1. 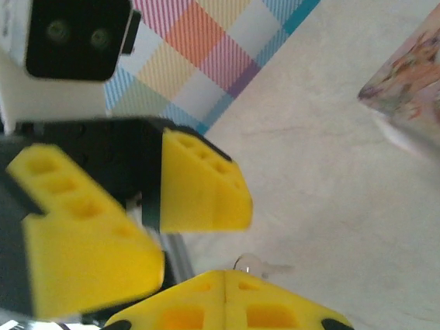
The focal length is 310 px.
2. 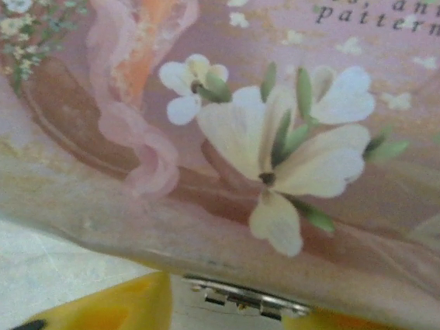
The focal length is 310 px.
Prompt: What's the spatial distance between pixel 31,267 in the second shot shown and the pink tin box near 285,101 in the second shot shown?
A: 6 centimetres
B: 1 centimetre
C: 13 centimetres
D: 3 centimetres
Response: C

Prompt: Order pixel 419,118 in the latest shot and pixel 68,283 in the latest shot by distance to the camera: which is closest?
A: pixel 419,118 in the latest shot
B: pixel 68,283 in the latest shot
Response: A

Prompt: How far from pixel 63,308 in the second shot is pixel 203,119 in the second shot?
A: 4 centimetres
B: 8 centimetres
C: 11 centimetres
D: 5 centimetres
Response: D

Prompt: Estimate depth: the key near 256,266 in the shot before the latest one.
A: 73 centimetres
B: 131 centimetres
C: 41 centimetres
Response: C

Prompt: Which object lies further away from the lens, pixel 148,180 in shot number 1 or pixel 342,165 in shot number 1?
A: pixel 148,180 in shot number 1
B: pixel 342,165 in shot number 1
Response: B

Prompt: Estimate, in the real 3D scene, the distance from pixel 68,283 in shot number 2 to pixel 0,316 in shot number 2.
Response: 3 centimetres

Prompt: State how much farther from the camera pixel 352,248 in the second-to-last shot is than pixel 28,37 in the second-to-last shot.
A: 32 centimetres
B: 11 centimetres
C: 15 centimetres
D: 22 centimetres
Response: D

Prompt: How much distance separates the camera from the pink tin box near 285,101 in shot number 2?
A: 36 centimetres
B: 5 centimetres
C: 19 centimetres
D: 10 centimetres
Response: B

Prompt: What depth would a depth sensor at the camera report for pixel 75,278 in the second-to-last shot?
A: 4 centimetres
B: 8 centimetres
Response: B

